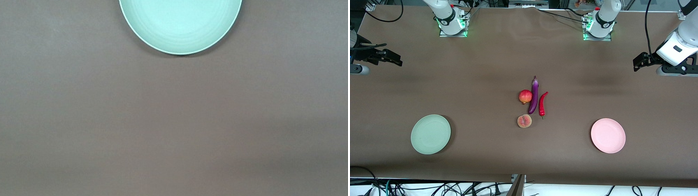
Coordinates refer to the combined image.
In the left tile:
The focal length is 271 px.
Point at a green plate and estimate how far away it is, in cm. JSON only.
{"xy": [180, 8], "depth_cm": 51.0}
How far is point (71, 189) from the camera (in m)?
0.609
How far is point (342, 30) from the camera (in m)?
0.523
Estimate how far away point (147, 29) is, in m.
0.511
